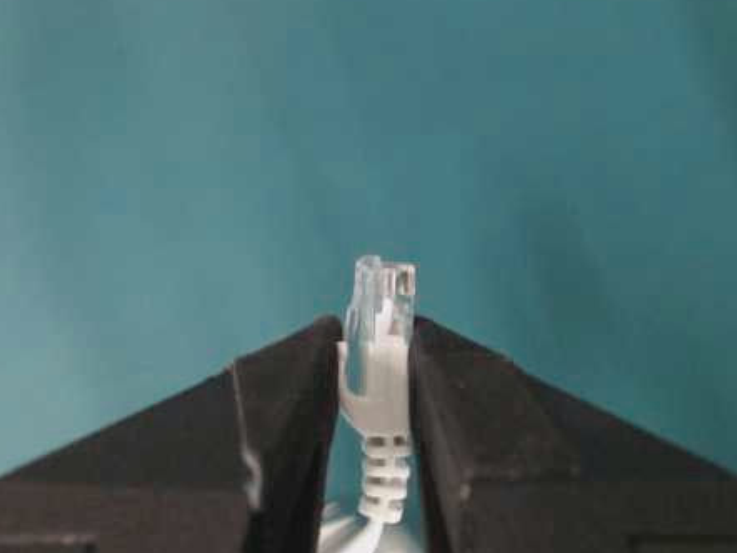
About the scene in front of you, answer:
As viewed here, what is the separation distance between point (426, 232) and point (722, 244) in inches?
2.87

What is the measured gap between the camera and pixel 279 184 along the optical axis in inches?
9.32

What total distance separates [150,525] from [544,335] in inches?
7.08

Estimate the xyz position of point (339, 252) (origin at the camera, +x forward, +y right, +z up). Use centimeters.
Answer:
(23.8, -0.6, 0.5)

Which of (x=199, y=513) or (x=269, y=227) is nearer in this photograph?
(x=199, y=513)

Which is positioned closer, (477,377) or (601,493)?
(601,493)

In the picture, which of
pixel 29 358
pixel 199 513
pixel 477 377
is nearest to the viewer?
pixel 199 513

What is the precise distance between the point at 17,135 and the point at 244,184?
0.156 ft

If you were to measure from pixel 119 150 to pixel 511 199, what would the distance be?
0.285 feet

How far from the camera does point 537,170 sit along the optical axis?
0.815ft

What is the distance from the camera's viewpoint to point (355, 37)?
243mm

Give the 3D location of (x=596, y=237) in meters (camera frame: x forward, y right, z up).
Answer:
(0.250, 0.053, 0.009)

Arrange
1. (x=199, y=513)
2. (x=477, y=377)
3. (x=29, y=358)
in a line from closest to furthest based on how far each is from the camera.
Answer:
(x=199, y=513) → (x=477, y=377) → (x=29, y=358)

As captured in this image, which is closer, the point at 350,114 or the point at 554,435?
the point at 554,435

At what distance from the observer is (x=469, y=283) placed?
9.56 inches

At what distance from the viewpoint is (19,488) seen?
79 millimetres

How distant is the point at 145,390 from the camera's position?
22.6 cm

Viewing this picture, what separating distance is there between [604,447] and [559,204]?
0.538ft

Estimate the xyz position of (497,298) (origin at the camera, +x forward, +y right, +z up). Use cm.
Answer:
(24.4, 2.9, -0.5)

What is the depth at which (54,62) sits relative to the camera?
23.0cm

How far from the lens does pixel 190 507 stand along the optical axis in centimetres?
7.6

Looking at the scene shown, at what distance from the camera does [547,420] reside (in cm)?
9.6

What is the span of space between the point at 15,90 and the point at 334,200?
2.76 inches
